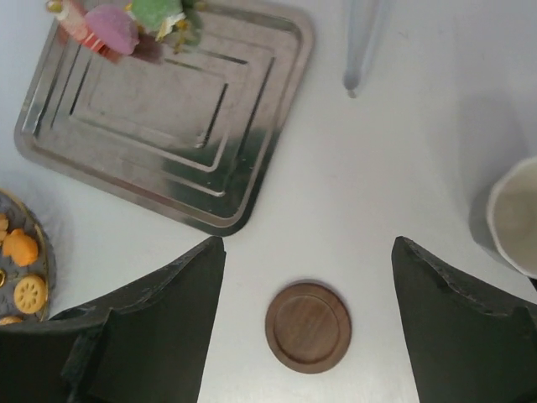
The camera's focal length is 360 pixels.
Operator: Give your best guess for how wide the dark coaster located at (308, 327) is.
Robot: 90 mm.
Operator: From where the camera stands, is the dark coaster located at (308, 327) or the tray located at (172, 126) closer?
Robot: The dark coaster.
